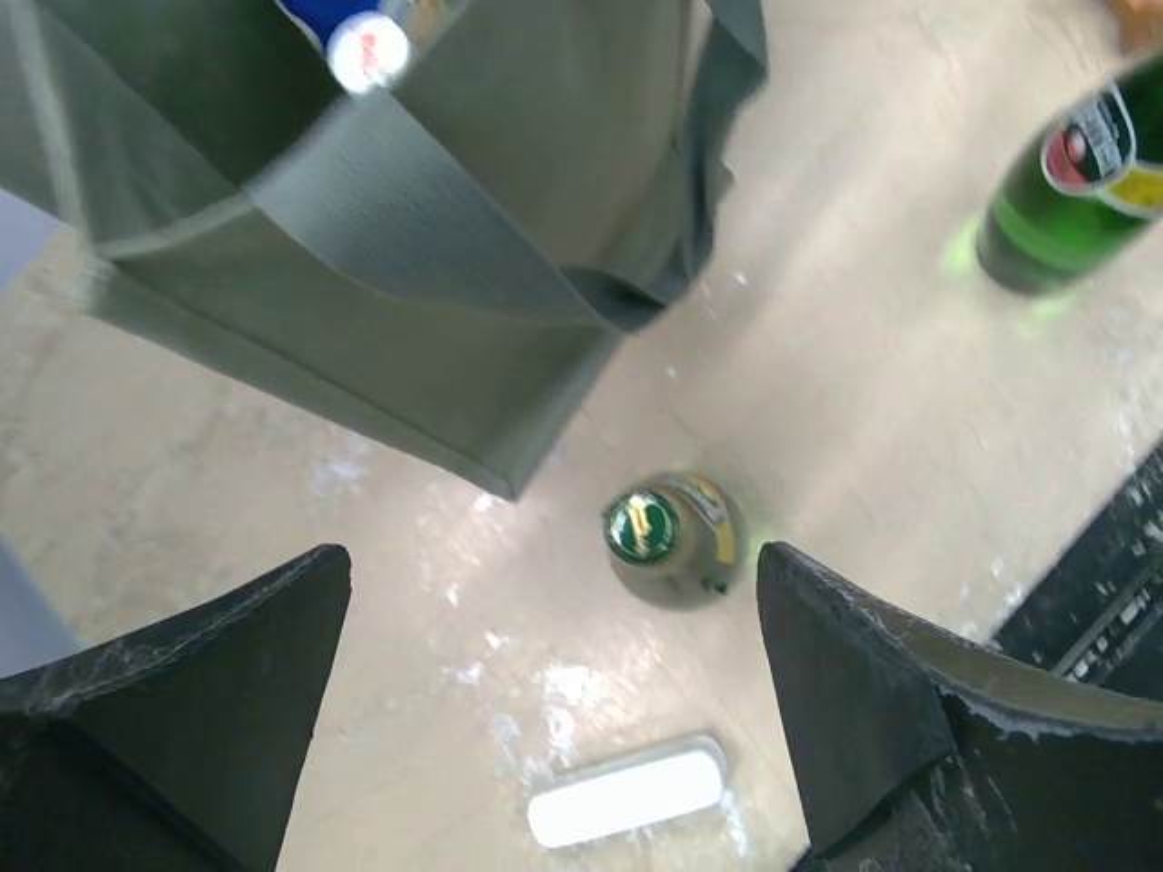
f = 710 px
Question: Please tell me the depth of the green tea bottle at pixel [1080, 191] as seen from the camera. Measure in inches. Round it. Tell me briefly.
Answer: The depth is 12 in.

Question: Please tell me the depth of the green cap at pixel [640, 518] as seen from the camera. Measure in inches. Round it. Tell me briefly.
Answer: The depth is 9 in.

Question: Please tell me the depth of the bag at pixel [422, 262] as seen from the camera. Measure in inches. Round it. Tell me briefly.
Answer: The depth is 7 in.

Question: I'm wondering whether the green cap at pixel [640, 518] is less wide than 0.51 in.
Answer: no

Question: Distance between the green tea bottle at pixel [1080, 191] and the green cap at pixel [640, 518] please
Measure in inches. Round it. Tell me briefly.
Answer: About 10 in, straight-line.

